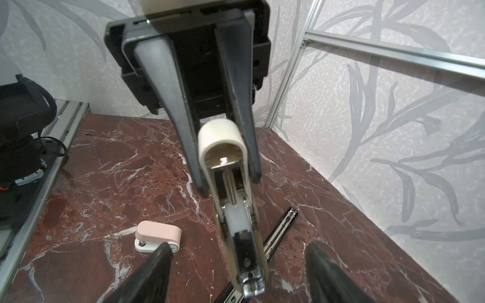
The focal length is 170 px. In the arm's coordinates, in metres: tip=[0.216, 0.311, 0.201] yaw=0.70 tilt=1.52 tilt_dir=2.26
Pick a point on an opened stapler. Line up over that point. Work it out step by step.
Opened stapler: at (223, 141)
Where the gripper would land: (234, 250)
Error right in the image ≈ -0.021 m
Error up in the image ≈ 0.008 m
Image right, in the arm's axes = (cos(yaw), sin(yaw)) = (cos(0.70), sin(0.70)) = (0.765, 0.644)
Image up, in the arm's axes = (-sin(yaw), cos(yaw)) = (-0.644, 0.765)
Move = error right × image right + error up × image up = -0.021 × (0.765, 0.644) + 0.008 × (-0.644, 0.765) = (-0.021, -0.007) m
New position = tip + move = (0.216, 0.311) + (-0.021, -0.007) = (0.195, 0.304) m
Length of the move = √((-0.021)² + (-0.007)²) = 0.022 m
Lined up before the move (within 0.02 m)? 0.022 ≥ 0.02, so no
